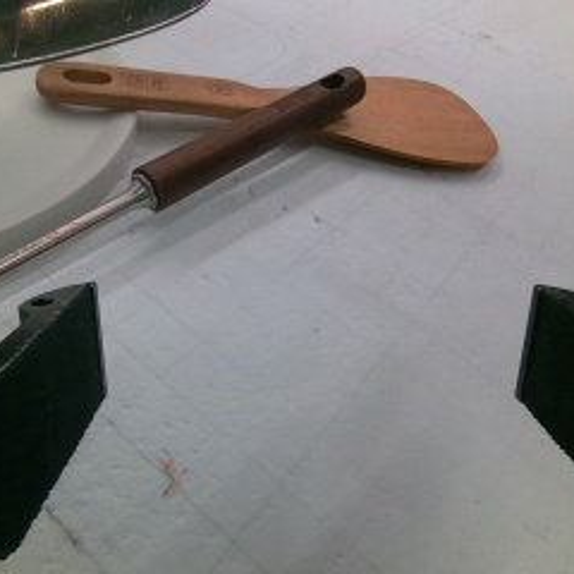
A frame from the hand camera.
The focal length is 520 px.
Edge to edge, the dark wooden handle @ (206, 159) spans 1.7 centimetres.
Checking the brown handle @ (72, 82) against the dark wooden handle @ (206, 159), the one with less depth is the dark wooden handle.
